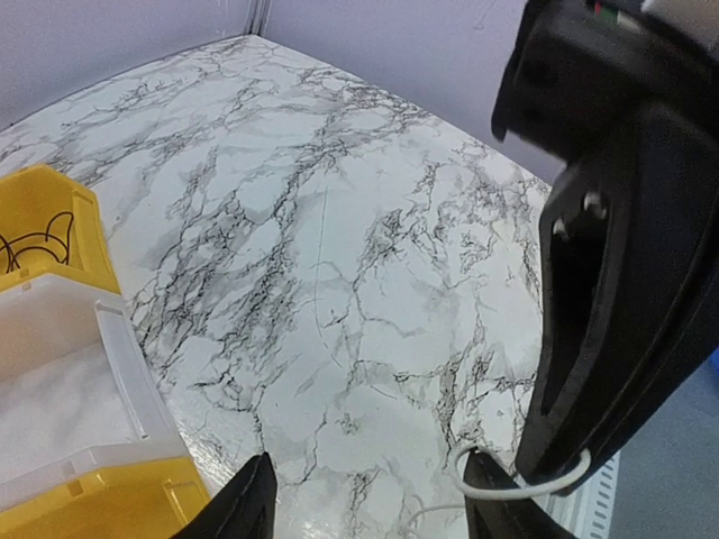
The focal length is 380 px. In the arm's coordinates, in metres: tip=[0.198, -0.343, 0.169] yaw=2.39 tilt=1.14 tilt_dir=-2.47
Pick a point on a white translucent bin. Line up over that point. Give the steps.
White translucent bin: at (83, 410)
Where the gripper would land: (294, 508)
Gap right in the image: about -0.152 m
Gap up in the image: about 0.037 m
Image right, in the arm's axes = (cos(yaw), sin(yaw)) = (cos(2.39), sin(2.39)) = (-0.731, 0.683)
Image up, in the arm's axes = (-sin(yaw), cos(yaw)) = (-0.683, -0.731)
Move = gap right * image right + gap up * image up = -0.152 * (-0.731, 0.683) + 0.037 * (-0.683, -0.731) = (0.086, -0.131) m
Target = tip + move = (0.198, -0.343) + (0.086, -0.131) = (0.284, -0.474) m
Length of the move = sqrt(0.086^2 + (-0.131)^2) = 0.157 m
Already lined up (within 0.02 m)? 0.157 >= 0.02, so no
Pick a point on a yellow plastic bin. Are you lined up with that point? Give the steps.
Yellow plastic bin: at (51, 229)
Where the gripper would land: (294, 508)
Gap right in the image: about -0.238 m
Gap up in the image: about 0.167 m
Image right, in the arm's axes = (cos(yaw), sin(yaw)) = (cos(2.39), sin(2.39)) = (-0.731, 0.683)
Image up, in the arm's axes = (-sin(yaw), cos(yaw)) = (-0.683, -0.731)
Move = gap right * image right + gap up * image up = -0.238 * (-0.731, 0.683) + 0.167 * (-0.683, -0.731) = (0.060, -0.285) m
Target = tip + move = (0.198, -0.343) + (0.060, -0.285) = (0.258, -0.628) m
Length of the move = sqrt(0.060^2 + (-0.285)^2) = 0.291 m
Lined up (within 0.02 m)? 0.291 >= 0.02, so no
